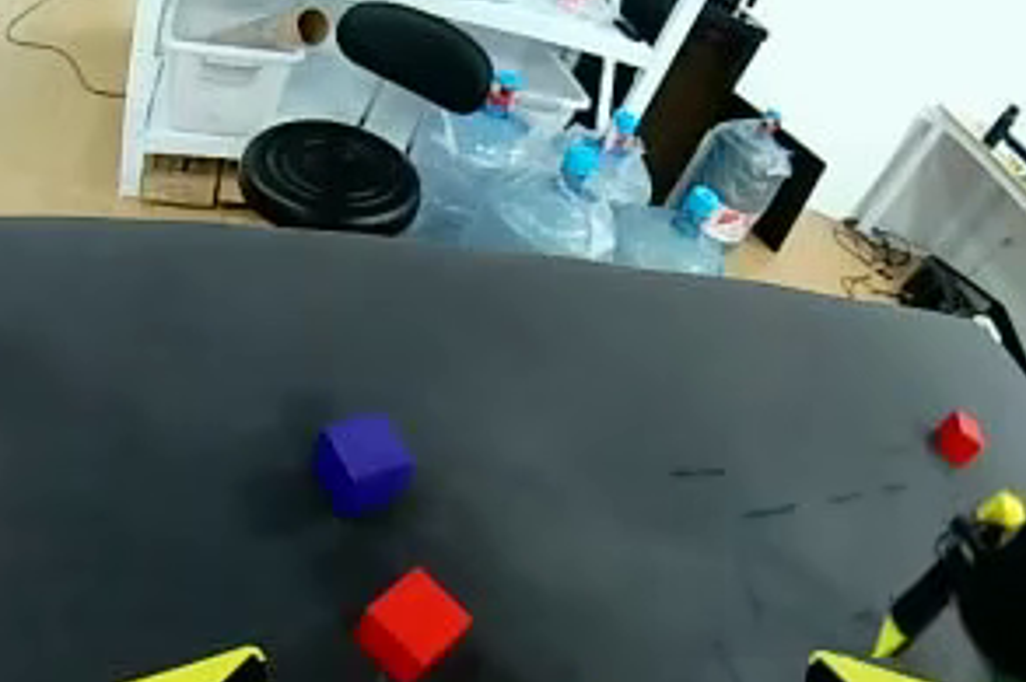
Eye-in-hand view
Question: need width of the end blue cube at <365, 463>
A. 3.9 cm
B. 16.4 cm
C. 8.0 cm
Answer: A

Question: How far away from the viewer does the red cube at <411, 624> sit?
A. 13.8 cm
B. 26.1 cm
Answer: B

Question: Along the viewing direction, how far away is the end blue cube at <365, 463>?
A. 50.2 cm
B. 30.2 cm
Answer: B

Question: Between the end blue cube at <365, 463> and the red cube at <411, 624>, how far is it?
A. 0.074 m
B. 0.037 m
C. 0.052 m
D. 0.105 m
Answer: A

